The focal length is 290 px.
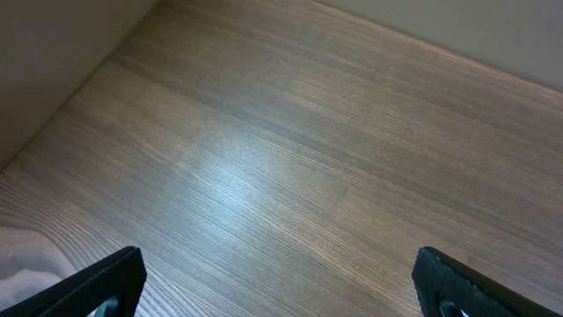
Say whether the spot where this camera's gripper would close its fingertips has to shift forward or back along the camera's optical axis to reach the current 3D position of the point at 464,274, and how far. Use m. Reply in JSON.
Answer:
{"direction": "back", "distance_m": 0.023}

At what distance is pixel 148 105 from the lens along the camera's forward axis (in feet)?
1.516

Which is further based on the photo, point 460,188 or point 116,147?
point 116,147

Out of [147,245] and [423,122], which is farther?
[423,122]

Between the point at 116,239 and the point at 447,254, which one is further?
the point at 116,239

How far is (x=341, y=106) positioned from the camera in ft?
1.418

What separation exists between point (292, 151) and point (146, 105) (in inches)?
9.95

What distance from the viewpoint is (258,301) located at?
0.346 m

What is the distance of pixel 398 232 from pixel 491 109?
233mm

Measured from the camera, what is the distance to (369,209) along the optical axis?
0.375 metres

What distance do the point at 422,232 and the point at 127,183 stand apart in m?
0.413

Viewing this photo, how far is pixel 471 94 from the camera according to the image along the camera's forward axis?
42.2 centimetres

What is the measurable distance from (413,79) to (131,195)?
454 mm

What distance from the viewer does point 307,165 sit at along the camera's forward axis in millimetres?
403

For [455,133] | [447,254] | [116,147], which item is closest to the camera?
[447,254]

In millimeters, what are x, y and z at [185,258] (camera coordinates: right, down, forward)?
(-127, 129, 371)

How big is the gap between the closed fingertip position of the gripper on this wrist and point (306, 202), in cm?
29.2

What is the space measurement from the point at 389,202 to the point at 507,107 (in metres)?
0.229

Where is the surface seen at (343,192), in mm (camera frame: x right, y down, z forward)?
(82, 44, 385)

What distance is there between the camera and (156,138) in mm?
439

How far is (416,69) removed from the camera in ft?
1.460

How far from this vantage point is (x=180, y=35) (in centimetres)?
51.0

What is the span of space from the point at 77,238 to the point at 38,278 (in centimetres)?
6.7

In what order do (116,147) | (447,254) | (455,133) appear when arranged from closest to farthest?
1. (447,254)
2. (455,133)
3. (116,147)

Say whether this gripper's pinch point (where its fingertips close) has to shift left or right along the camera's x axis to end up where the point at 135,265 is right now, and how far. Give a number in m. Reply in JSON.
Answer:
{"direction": "left", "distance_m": 0.046}

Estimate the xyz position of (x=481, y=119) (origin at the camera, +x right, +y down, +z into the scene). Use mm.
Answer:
(286, -57, 406)

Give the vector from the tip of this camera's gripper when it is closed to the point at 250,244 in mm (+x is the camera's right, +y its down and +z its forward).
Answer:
(-41, 77, 276)
